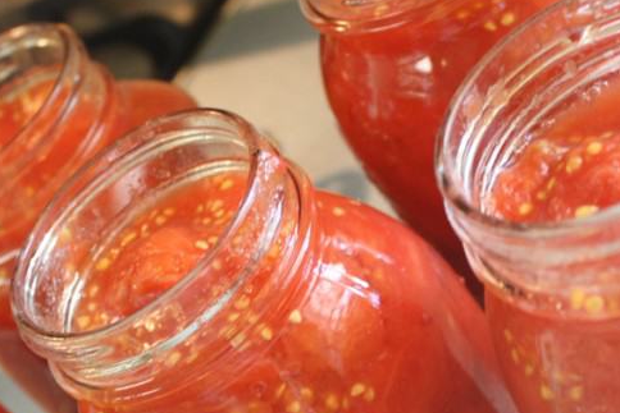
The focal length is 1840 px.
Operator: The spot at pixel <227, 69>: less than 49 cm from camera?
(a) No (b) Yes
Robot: (a)
